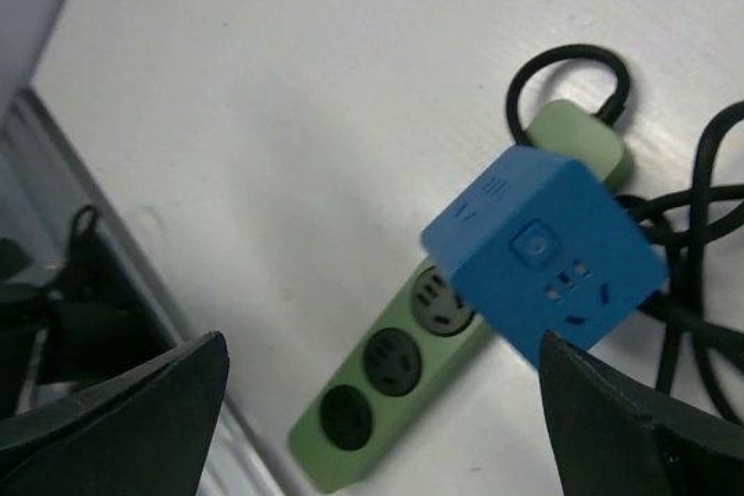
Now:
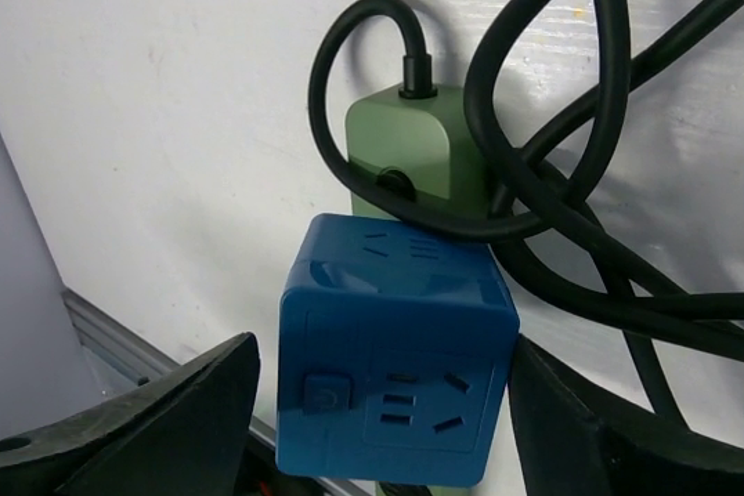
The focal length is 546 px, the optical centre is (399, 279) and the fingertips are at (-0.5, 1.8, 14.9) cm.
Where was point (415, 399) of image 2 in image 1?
[574, 288]
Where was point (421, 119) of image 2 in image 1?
[607, 135]
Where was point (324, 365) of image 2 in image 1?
[549, 222]
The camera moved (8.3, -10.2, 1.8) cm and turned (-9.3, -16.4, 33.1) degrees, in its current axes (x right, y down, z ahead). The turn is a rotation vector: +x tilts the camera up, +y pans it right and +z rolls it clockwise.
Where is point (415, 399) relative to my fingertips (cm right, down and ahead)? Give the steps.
In image 1: (574, 288)
Lens distortion: small
With the camera's turn undone = (574, 288) rotated by (9.3, 16.4, -33.1) degrees = (711, 34)
Disparity in y = 34 - 399 = -365 px
Pixels from centre = 34 - 279 = -245 px
Depth = (focal length * move down - pixels from centre * move ahead) / disparity = (546 * (-10.2) - (-245) * 1.8) / (-365) = (-5569.2 - (-441)) / (-365) = -5128.2 / (-365) = 14.0 cm
Right of the camera = (x - centre x) * depth / focal length = (415 - 399) * 14.0 / 546 = 0.4 cm
Down from the camera = (y - centre y) * depth / focal length = (399 - 279) * 14.0 / 546 = 3.1 cm
From the fingertips = (right, down, depth) - fingertips = (0.4, 3.1, 14.0) - (-0.5, 1.8, 14.9) = (0.9, 1.3, -0.9) cm
Would closing now pinch that exact spot? yes
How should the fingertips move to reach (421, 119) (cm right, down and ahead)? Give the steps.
In image 1: (607, 135)
Lens distortion: small
With the camera's turn undone = (607, 135) rotated by (9.3, 16.4, -33.1) degrees = (653, -155)
Disparity in y = -155 - 119 = -274 px
Pixels from centre = -155 - 279 = -434 px
Depth = (focal length * move down - pixels from centre * move ahead) / disparity = (546 * (-10.2) - (-434) * 1.8) / (-274) = (-5569.2 - (-781.2)) / (-274) = -4788 / (-274) = 17.5 cm
Right of the camera = (x - centre x) * depth / focal length = (421 - 399) * 17.5 / 546 = 0.7 cm
Down from the camera = (y - centre y) * depth / focal length = (119 - 279) * 17.5 / 546 = -5.1 cm
From the fingertips = (right, down, depth) - fingertips = (0.7, -5.1, 17.5) - (-0.5, 1.8, 14.9) = (1.2, -6.9, 2.6) cm
Would closing now pinch that exact spot? no
